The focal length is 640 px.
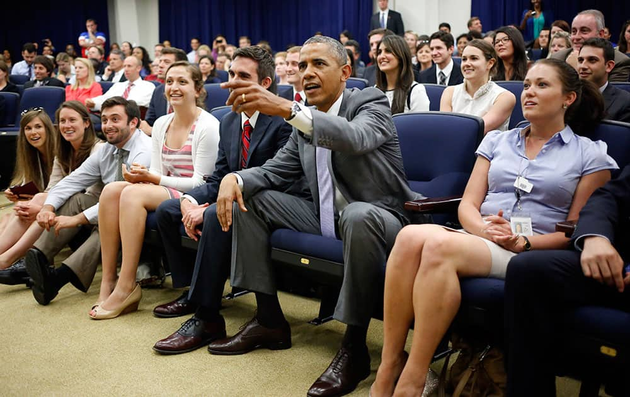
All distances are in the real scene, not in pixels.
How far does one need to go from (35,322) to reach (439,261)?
6.26 ft

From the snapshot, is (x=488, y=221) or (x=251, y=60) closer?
(x=488, y=221)

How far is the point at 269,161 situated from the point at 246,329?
2.14 feet

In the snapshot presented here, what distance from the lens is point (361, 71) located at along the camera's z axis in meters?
6.82

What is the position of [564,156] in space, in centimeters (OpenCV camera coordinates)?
(78, -13, 201)

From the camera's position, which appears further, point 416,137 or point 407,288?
point 416,137

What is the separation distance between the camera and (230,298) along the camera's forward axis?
3018mm

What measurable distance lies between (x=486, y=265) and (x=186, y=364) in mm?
1150

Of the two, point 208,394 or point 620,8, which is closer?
point 208,394

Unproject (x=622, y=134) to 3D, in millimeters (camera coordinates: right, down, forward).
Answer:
(988, -206, 2066)

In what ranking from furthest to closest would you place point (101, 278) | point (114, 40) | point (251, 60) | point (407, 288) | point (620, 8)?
1. point (114, 40)
2. point (620, 8)
3. point (101, 278)
4. point (251, 60)
5. point (407, 288)

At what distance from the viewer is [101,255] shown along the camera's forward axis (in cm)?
313

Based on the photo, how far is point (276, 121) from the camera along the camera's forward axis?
2.73 metres

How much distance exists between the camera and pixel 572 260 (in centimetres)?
167

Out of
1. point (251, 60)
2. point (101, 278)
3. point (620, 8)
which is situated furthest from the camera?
point (620, 8)

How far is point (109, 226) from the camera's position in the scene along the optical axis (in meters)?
2.90

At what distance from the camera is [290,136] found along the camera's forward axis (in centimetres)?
262

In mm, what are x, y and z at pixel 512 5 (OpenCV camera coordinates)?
(2628, -2569, 8547)

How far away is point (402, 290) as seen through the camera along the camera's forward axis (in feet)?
6.09

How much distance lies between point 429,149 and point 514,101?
2.65 feet

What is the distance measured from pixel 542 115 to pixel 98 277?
245 cm

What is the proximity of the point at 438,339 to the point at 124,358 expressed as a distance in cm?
123

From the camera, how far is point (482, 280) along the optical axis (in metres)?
1.79
